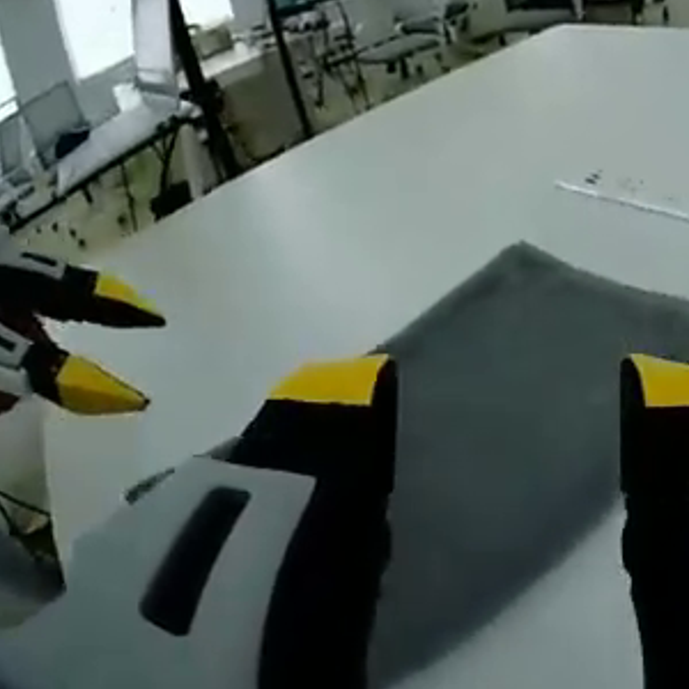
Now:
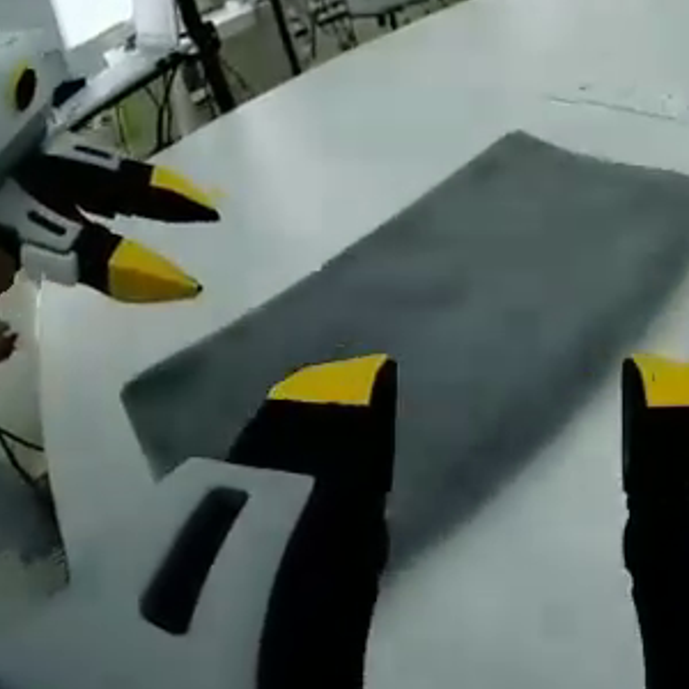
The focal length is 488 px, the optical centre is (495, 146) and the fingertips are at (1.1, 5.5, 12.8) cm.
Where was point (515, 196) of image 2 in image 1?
[518, 320]
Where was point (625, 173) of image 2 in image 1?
[633, 298]
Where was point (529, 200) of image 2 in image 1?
[533, 326]
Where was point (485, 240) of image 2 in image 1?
[485, 369]
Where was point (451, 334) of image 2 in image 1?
[451, 462]
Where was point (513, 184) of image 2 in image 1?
[516, 306]
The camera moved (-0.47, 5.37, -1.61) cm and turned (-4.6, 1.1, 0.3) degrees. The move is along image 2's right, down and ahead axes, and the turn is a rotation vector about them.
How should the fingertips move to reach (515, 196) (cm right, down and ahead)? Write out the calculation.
Match in image 1: (518, 320)
Lens distortion: too large to triangulate
Depth ~ 33.3 cm
Right of the camera = (x - centre x) * depth / focal length = (515 - 495) * 33.3 / 488 = 1.4 cm
Down from the camera = (y - centre y) * depth / focal length = (196 - 146) * 33.3 / 488 = 3.4 cm
From the fingertips = (right, down, depth) - fingertips = (1.4, 3.4, 33.3) - (1.1, 5.5, 12.8) = (0.3, -2.1, 20.5) cm
Would the fingertips close on that exact spot? no
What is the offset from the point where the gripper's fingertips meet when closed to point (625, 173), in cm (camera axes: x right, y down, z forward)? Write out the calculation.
Match in image 1: (633, 298)
Lens distortion: too large to triangulate
Depth ~ 32.1 cm
Right of the camera ~ 8.8 cm
Down from the camera ~ 1.8 cm
From the fingertips = (right, down, depth) - fingertips = (8.8, 1.8, 32.1) - (1.1, 5.5, 12.8) = (7.7, -3.7, 19.3) cm
Would the fingertips close on that exact spot? no
